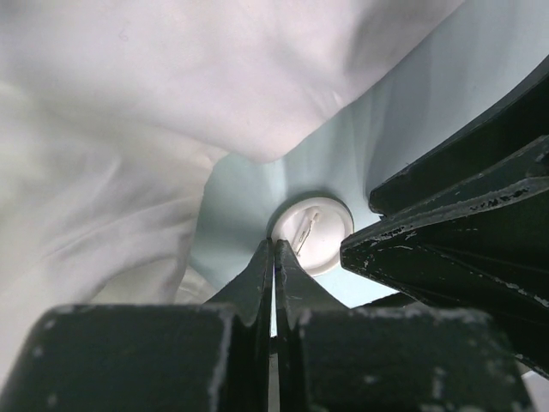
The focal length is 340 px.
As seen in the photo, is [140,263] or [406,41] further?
[406,41]

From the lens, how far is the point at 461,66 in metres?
0.148

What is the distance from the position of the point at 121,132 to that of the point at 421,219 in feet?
0.309

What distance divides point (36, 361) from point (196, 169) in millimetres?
87

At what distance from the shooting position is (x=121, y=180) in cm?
9.9

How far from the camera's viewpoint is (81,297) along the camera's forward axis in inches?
3.97

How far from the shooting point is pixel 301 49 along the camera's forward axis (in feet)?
0.370

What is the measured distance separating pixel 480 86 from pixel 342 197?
0.278 feet

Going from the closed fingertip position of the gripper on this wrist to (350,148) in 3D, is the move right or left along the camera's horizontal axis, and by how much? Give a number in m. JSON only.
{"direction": "right", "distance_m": 0.033}

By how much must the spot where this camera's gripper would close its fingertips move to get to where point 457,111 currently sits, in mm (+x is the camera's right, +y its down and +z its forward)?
(86, -63, 6)

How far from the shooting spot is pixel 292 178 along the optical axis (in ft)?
0.452

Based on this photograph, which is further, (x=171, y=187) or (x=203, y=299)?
(x=203, y=299)

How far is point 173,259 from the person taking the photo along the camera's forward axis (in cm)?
11.1

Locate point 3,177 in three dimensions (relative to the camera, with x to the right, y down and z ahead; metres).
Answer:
(-0.079, -0.009, 0.095)

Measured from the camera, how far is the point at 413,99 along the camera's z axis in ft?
0.476

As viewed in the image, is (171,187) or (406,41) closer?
(171,187)

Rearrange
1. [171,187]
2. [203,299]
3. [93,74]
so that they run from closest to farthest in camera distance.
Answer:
[93,74] → [171,187] → [203,299]

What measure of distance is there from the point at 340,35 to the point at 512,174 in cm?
7.3

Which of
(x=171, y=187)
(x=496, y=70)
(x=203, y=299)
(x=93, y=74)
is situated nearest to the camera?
(x=93, y=74)

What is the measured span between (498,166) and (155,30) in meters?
0.099

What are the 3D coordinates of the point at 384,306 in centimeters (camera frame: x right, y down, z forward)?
(5.9, 5.4, 18.5)

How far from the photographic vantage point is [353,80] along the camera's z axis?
0.400 feet

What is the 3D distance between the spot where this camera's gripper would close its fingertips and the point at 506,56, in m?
0.140

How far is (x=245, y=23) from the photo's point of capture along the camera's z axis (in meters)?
0.103

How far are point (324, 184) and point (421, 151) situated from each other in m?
0.052

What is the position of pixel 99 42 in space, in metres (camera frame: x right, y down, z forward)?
(-0.044, -0.041, 0.082)
